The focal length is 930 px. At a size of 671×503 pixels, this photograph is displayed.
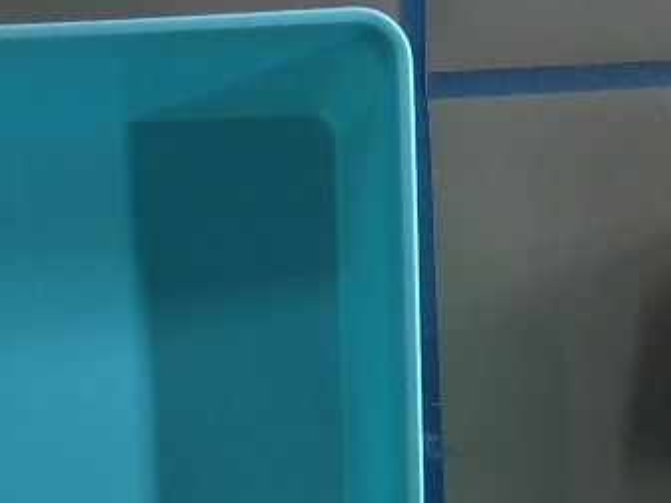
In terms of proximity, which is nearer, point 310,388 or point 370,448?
point 370,448

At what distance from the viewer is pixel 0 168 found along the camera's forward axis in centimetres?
34.9

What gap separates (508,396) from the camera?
0.37 metres

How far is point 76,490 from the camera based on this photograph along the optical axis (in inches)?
13.70

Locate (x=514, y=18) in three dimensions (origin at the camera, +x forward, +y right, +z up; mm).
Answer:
(372, 67, 88)

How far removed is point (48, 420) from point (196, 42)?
163mm

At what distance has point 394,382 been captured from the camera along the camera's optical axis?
276mm

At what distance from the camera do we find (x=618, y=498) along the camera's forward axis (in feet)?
1.21

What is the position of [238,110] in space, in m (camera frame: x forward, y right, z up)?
(0.353, -0.037, 0.053)

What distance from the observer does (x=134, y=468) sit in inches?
13.80

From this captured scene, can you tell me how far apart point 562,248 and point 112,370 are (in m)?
0.18

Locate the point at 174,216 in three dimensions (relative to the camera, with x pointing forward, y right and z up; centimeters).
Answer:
(35.5, -6.2, 1.4)

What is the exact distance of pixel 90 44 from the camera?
26.5 cm

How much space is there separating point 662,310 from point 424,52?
5.29 inches

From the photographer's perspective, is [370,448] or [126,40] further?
[370,448]

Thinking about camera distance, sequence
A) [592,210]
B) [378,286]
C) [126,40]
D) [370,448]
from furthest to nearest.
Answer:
[592,210]
[370,448]
[378,286]
[126,40]

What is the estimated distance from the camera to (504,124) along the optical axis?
0.37 meters

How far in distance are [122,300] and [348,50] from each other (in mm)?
134

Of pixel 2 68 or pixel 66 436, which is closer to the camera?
pixel 2 68

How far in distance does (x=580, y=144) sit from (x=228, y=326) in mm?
151

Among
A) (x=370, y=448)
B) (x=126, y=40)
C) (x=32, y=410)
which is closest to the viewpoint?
(x=126, y=40)

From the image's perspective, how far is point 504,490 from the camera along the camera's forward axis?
1.199ft

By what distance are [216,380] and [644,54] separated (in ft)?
0.67
